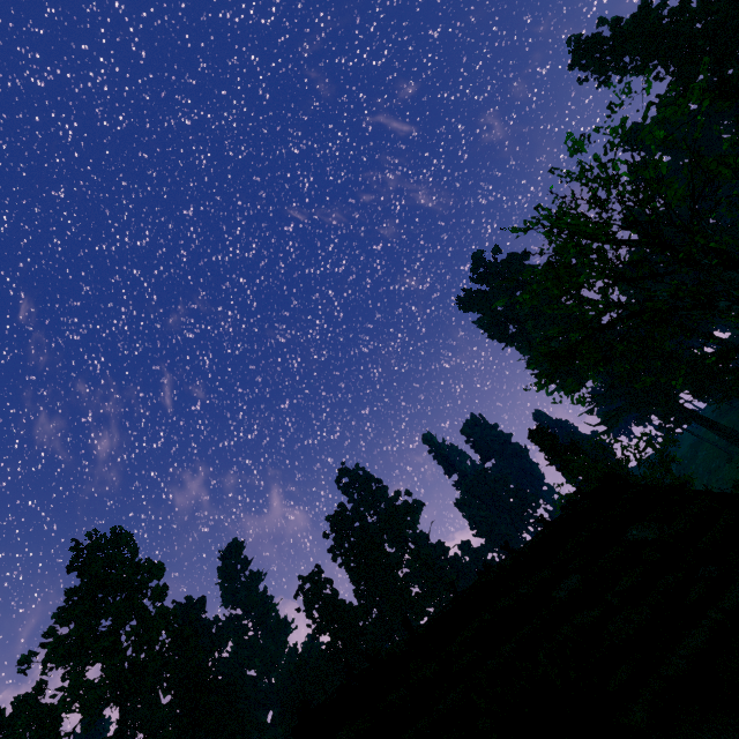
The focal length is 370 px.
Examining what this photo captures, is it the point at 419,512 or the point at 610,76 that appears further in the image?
the point at 419,512

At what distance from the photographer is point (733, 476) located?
61.2 meters

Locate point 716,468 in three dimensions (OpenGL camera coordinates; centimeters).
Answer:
(6720, -1912, -7156)

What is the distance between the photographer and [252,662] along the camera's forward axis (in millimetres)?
77875

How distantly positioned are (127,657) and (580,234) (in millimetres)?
60119

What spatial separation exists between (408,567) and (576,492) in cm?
7097

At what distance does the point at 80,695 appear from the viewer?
1535 inches

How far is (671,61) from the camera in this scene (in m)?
53.8

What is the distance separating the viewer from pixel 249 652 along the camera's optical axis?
7938cm

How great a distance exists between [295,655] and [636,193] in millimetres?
97311

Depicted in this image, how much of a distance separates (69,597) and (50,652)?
790 centimetres

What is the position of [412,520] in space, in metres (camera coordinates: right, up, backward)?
(8.54, -29.72, -72.88)

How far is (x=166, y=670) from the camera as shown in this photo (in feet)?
170

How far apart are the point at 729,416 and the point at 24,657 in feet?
402

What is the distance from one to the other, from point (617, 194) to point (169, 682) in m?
75.1

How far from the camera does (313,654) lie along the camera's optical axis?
76.2m

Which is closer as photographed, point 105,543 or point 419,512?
point 105,543

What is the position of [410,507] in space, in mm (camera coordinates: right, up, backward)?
(7613, -25627, -68625)

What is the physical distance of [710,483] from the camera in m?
71.1

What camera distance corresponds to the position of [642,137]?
14953 millimetres
